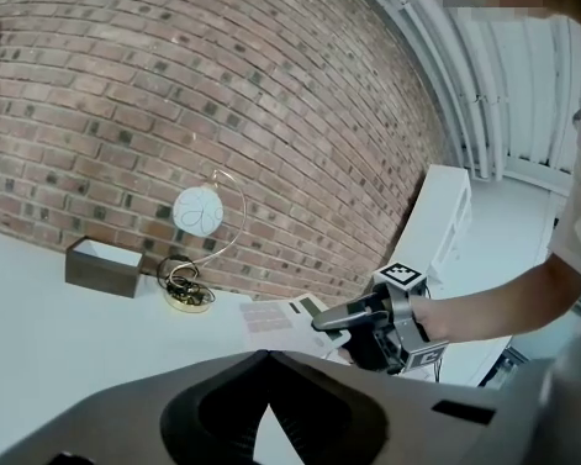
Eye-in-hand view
> The point at [362, 225] — depth?
~1.020 metres
> The point at [103, 195] — depth?
~0.391 metres
> The point at [275, 167] — depth?
~0.669 metres
> The point at [354, 157] — depth?
~0.854 metres
> The point at [231, 100] — depth?
~0.525 metres
> The point at [434, 233] — depth?
~1.022 metres
